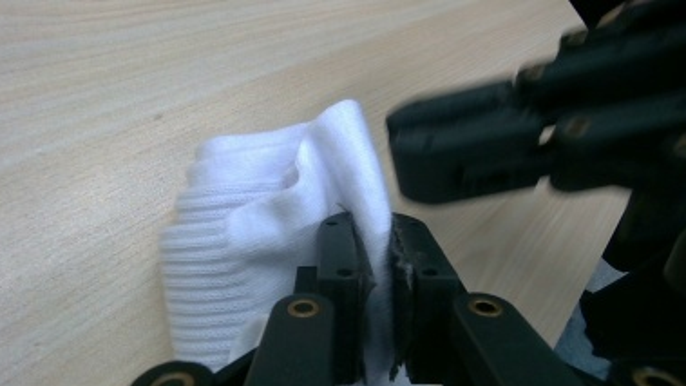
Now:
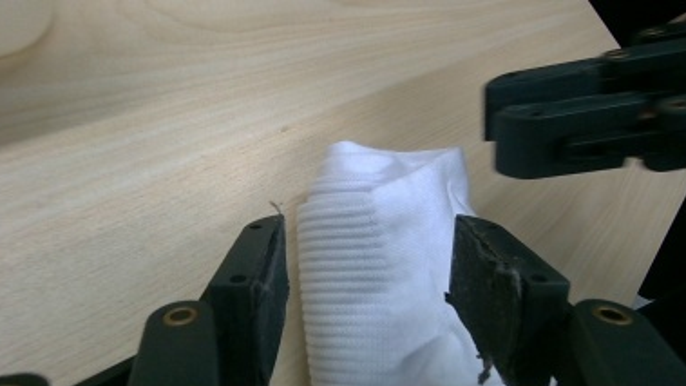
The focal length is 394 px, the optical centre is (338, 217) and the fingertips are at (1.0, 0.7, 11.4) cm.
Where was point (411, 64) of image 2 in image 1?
[330, 36]
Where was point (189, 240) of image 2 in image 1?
[14, 259]
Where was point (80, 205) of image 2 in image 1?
out of view
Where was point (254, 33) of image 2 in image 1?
[122, 2]
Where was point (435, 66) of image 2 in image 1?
[359, 37]
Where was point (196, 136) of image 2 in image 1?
[31, 129]
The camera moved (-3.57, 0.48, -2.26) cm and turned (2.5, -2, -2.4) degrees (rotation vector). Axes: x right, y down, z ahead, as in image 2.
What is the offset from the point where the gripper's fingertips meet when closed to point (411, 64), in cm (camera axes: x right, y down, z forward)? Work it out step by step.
In image 1: (330, 36)
Lens distortion: small
Without the rotation = (330, 36) rotated by (-2.5, 2, 2.4) degrees = (351, 56)
Shift in x = 351 - 411 = -60 px
Pixels from centre = 351 - 338 = 13 px
Depth = (focal length * move right - pixels from centre * move ahead) / shift = (394 * (-3.57) - 13 * (-2.26)) / (-60) = (-1406.58 - (-29.38)) / (-60) = -1377.2 / (-60) = 23.0 cm
Right of the camera = (x - centre x) * depth / focal length = (411 - 338) * 23.0 / 394 = 4.3 cm
Down from the camera = (y - centre y) * depth / focal length = (64 - 217) * 23.0 / 394 = -8.9 cm
From the fingertips = (right, down, depth) - fingertips = (4.3, -8.9, 23.0) - (1.0, 0.7, 11.4) = (3.3, -9.6, 11.6) cm
Would the fingertips close on that exact spot? no
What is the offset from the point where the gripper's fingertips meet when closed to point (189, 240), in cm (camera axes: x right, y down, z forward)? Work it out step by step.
In image 1: (14, 259)
Lens distortion: small
Without the rotation = (14, 259) rotated by (-2.5, 2, 2.4) degrees = (33, 262)
Shift in x = 33 - 189 = -156 px
Pixels from centre = 33 - 338 = -305 px
Depth = (focal length * move right - pixels from centre * move ahead) / shift = (394 * (-3.57) - (-305) * (-2.26)) / (-156) = (-1406.58 - 689.3) / (-156) = -2095.88 / (-156) = 13.4 cm
Right of the camera = (x - centre x) * depth / focal length = (189 - 338) * 13.4 / 394 = -5.1 cm
Down from the camera = (y - centre y) * depth / focal length = (240 - 217) * 13.4 / 394 = 0.8 cm
From the fingertips = (right, down, depth) - fingertips = (-5.1, 0.8, 13.4) - (1.0, 0.7, 11.4) = (-6.1, 0.1, 2.0) cm
Would the fingertips close on that exact spot? no
